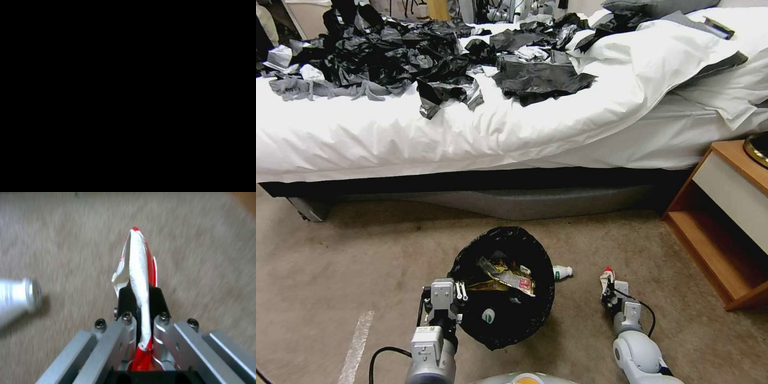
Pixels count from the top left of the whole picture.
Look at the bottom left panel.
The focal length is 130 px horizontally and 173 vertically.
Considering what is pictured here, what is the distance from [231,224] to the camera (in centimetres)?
27.4

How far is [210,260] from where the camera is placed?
0.216 metres

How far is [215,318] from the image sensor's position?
16.4cm

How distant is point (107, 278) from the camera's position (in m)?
0.189

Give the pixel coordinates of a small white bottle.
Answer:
[16,299]

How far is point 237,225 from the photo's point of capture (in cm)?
27.5

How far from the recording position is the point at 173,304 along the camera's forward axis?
0.170 meters

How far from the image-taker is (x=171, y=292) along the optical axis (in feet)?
0.585

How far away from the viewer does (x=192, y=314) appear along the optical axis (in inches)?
6.49
